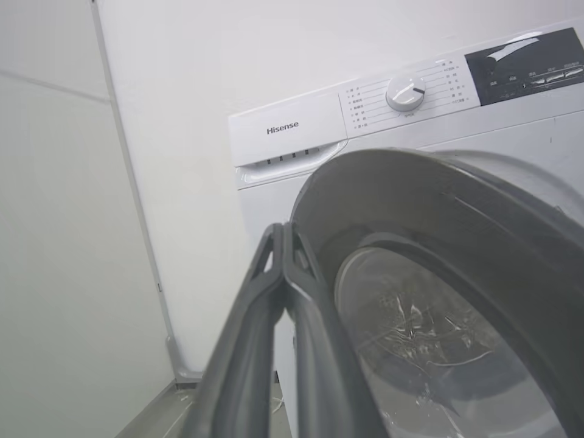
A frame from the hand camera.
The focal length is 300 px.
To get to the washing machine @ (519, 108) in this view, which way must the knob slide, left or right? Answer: Right.
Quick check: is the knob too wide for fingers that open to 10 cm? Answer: No.
